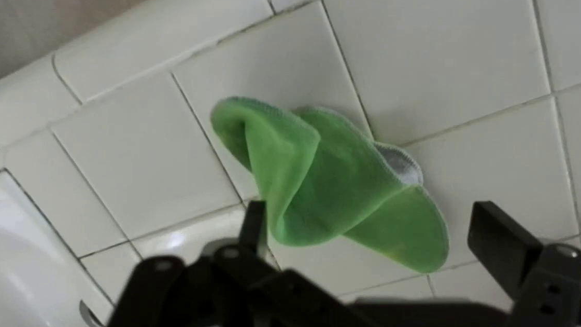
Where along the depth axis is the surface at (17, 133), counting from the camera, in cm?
29.7 cm
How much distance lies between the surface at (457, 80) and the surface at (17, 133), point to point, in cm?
32.1 cm
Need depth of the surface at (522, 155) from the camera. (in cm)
25.2 cm
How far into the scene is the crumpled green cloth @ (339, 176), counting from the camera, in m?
0.240 m
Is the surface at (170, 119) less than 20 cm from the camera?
No
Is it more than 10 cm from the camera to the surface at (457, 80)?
Yes
